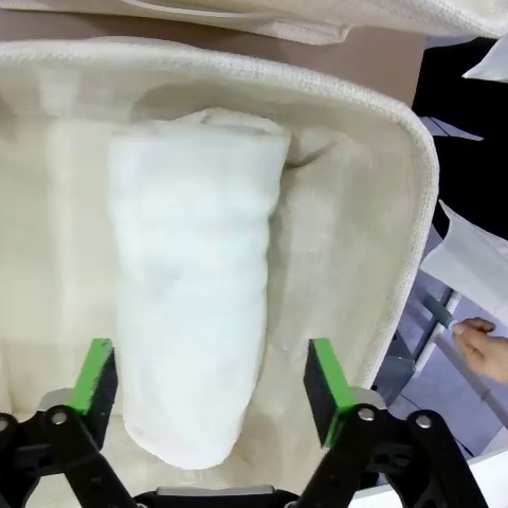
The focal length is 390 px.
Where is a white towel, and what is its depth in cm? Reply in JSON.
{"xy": [196, 287], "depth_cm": 17.8}
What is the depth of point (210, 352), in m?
0.193
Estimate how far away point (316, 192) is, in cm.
21.0
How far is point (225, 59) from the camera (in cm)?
9.5
